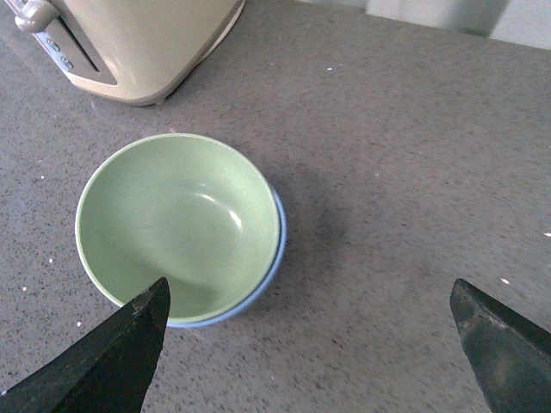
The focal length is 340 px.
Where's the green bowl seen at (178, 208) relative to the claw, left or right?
Left
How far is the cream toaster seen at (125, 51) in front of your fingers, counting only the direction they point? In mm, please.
Roughly 283 millimeters
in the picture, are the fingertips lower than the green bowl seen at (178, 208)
Yes
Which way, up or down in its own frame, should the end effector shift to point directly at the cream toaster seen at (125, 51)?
Up
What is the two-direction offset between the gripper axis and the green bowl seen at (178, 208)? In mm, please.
Left by 91 millimeters, then down by 74 millimeters
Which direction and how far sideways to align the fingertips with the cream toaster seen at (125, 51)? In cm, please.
Left by 15.4 centimeters
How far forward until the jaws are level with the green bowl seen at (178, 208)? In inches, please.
Roughly 6.9 inches
